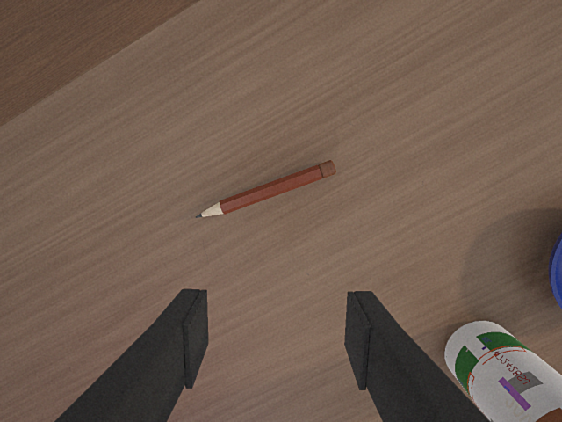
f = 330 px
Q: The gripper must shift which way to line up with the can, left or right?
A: right
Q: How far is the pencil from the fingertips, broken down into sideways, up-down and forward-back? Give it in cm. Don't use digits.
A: left: zero centimetres, up: four centimetres, forward: eleven centimetres
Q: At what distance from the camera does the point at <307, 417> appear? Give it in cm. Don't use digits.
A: twenty-eight centimetres
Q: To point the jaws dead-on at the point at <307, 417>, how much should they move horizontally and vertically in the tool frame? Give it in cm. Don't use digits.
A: right: two centimetres, down: sixteen centimetres
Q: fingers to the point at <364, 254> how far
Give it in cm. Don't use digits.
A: fourteen centimetres
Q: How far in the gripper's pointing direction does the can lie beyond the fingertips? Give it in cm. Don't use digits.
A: six centimetres
